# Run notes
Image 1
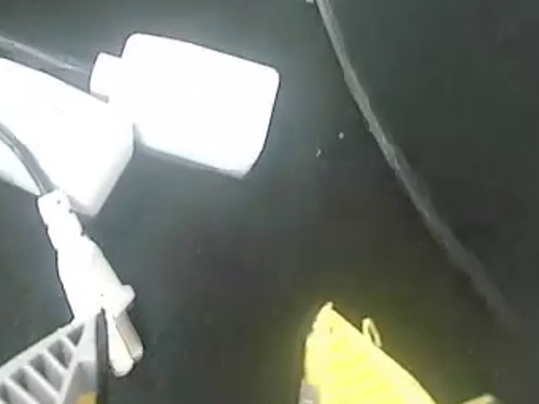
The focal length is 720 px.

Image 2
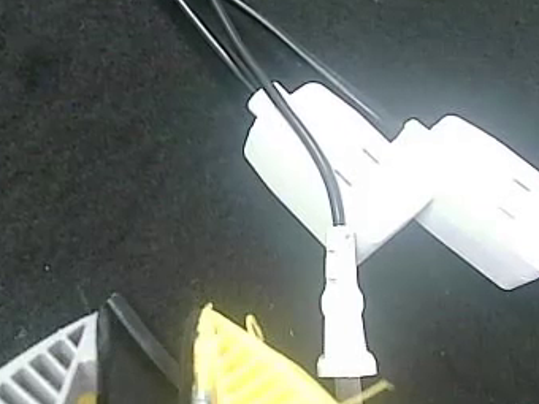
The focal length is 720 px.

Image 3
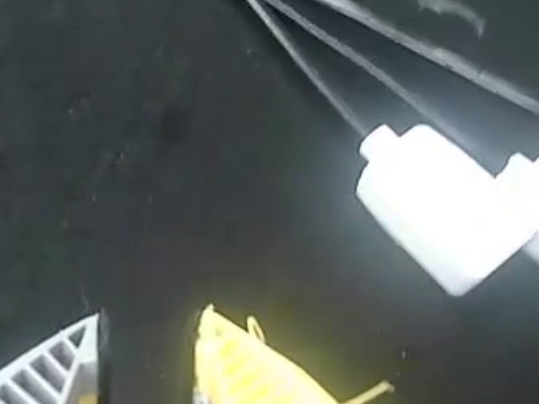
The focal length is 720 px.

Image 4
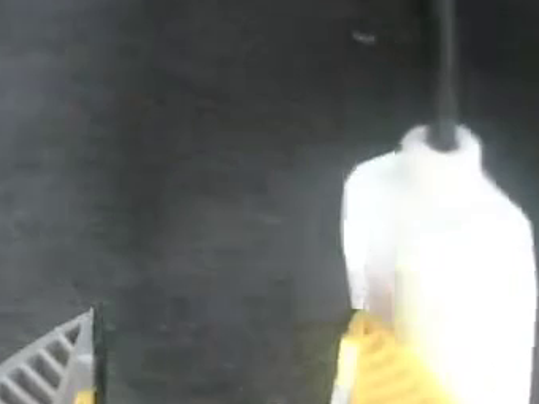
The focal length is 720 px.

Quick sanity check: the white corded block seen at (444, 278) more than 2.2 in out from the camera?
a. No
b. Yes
b
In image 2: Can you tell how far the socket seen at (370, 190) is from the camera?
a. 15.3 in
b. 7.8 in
b
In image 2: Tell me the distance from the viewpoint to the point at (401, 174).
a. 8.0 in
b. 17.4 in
a
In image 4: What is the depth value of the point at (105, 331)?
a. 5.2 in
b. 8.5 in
a
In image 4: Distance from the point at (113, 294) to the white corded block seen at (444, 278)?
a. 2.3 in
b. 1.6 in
a
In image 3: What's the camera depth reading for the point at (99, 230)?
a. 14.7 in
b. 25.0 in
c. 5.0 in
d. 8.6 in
d
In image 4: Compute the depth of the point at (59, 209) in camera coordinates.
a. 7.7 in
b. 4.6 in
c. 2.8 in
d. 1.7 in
b
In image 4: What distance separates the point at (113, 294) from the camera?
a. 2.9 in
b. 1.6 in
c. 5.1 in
c
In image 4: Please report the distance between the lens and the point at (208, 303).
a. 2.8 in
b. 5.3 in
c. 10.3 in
b
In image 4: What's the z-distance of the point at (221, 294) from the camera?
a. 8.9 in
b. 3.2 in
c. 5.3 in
c
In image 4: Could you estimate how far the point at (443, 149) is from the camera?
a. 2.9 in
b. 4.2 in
b
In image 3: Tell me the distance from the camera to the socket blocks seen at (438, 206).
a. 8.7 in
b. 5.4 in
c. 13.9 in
a
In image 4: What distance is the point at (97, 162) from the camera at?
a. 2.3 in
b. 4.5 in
b
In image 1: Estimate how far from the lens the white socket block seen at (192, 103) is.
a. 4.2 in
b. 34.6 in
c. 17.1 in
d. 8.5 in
d
